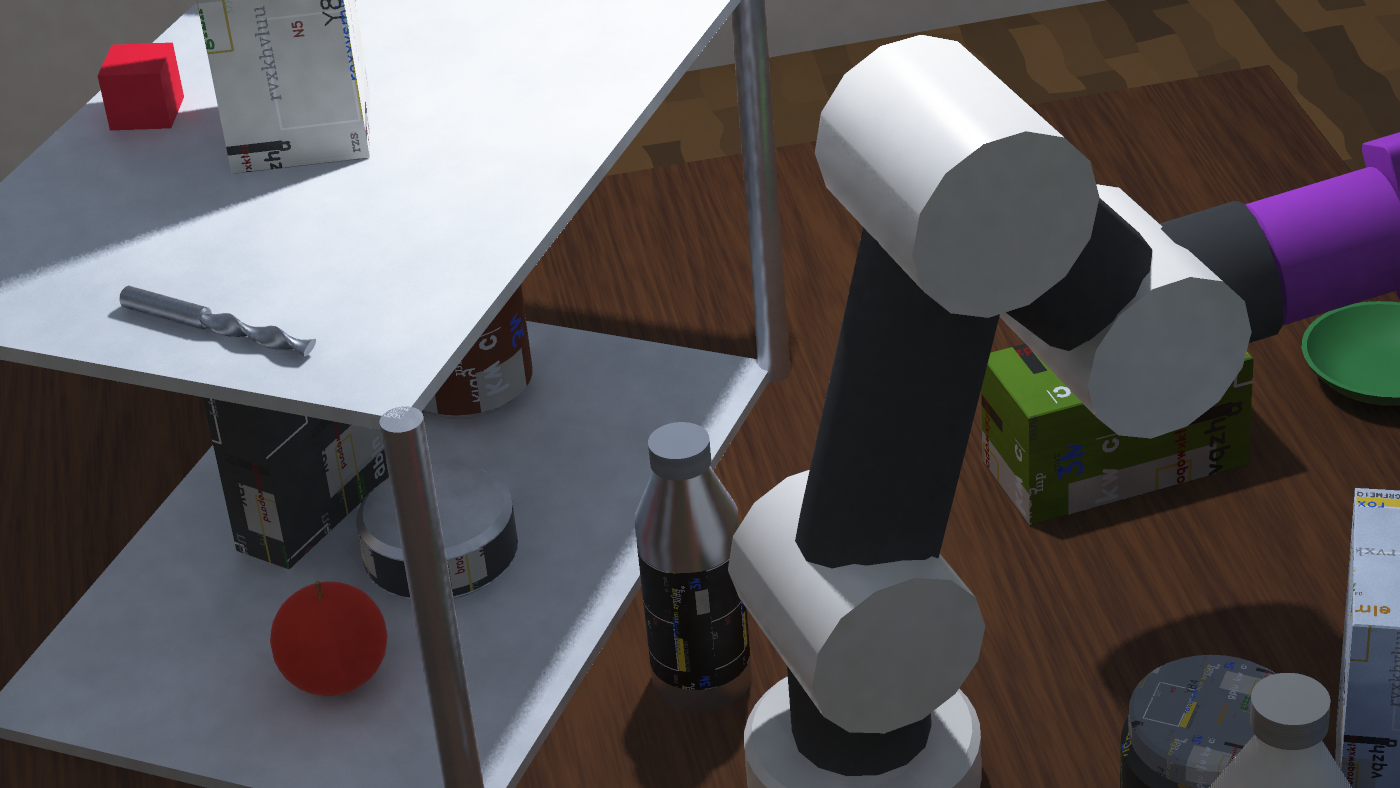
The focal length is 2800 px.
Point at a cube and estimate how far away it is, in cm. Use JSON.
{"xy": [141, 86], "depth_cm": 141.4}
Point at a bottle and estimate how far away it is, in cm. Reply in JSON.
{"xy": [690, 575], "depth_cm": 137.5}
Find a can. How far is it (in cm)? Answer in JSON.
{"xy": [464, 525], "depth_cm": 149.8}
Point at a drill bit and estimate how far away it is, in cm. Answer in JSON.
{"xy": [209, 319], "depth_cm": 126.8}
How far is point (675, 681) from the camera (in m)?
1.420
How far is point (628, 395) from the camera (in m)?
1.644
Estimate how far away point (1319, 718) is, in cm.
106.9
